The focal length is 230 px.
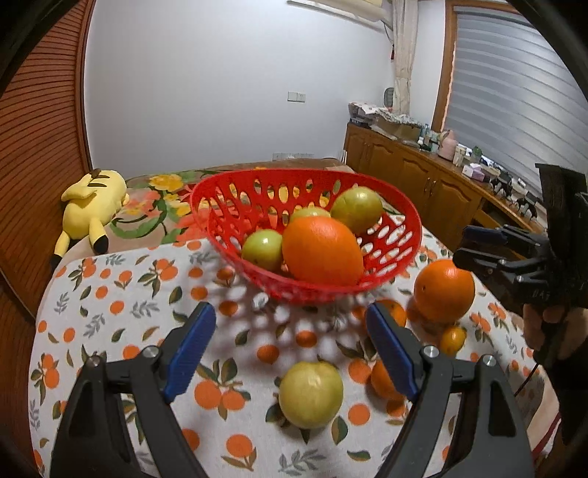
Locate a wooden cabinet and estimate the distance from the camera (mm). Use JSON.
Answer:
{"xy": [423, 184], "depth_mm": 1355}

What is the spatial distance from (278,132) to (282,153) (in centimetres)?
22.2

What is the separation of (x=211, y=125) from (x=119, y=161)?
3.005ft

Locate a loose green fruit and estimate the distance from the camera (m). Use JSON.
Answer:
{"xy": [311, 393], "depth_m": 0.125}

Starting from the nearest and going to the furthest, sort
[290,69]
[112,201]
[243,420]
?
1. [243,420]
2. [112,201]
3. [290,69]

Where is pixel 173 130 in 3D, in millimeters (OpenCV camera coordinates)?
(-1003, -961, 1541)

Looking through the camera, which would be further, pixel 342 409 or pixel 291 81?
pixel 291 81

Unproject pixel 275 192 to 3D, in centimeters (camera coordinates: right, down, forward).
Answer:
(-2.4, -7.3, 31.8)

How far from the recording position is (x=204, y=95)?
145.5 cm

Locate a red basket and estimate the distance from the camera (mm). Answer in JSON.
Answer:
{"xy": [305, 173], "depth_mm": 327}

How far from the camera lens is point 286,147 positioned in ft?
6.642

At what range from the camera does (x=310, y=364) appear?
14.6cm

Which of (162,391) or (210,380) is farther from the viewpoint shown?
(210,380)

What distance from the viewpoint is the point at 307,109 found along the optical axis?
6.016ft

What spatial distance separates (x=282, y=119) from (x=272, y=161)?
0.778 meters

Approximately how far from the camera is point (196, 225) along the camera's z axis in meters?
0.795

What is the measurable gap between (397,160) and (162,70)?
2.019 m

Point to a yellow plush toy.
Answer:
(92, 206)

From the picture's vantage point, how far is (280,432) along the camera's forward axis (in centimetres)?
13.1

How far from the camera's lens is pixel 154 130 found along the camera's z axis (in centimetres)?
146.9

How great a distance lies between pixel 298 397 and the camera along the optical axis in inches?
4.92
